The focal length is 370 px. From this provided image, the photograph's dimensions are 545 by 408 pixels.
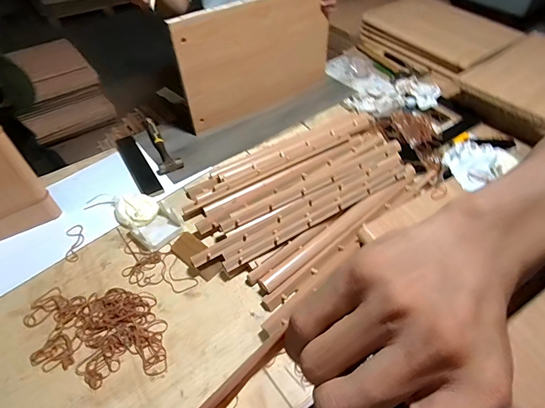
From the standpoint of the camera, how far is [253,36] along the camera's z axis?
1227 millimetres

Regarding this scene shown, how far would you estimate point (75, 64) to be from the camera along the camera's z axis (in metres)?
2.303

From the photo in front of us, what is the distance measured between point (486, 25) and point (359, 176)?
3.817ft

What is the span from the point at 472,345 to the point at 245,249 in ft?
2.581

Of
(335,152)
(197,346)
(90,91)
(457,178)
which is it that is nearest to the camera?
(197,346)

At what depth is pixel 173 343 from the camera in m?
0.802

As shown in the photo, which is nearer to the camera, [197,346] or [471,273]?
[471,273]

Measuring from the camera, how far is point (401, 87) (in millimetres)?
1376

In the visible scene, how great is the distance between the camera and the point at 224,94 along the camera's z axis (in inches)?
49.14

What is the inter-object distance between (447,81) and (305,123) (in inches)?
25.39

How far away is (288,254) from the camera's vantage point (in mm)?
904

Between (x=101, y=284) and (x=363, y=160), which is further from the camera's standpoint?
(x=363, y=160)

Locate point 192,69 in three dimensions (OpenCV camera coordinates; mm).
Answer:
(-236, -402, 1133)

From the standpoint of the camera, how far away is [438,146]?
46.97 inches

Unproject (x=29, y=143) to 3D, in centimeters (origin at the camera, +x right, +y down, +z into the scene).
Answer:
(-76.5, -19.2, 124.2)

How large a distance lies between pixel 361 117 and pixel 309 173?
1.210 ft

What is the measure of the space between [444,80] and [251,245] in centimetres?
113.5

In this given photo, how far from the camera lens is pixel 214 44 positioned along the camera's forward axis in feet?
3.792

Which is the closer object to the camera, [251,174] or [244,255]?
[244,255]

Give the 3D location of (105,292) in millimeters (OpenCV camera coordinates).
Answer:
(-385, 207, 891)

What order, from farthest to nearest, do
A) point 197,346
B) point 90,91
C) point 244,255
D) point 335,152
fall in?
point 90,91 → point 335,152 → point 244,255 → point 197,346

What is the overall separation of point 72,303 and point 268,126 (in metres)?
0.841

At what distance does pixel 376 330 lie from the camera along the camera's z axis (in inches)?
5.36
